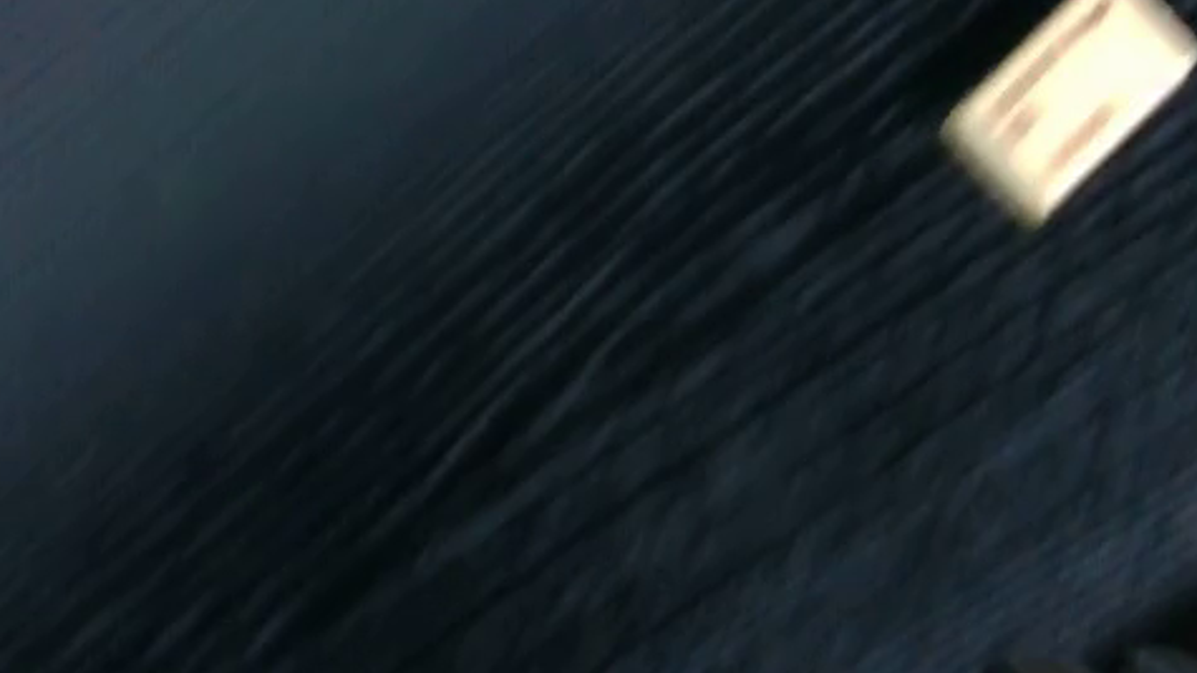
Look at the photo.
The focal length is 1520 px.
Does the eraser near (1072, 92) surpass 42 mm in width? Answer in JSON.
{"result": false}

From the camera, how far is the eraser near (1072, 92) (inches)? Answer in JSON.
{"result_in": 9}

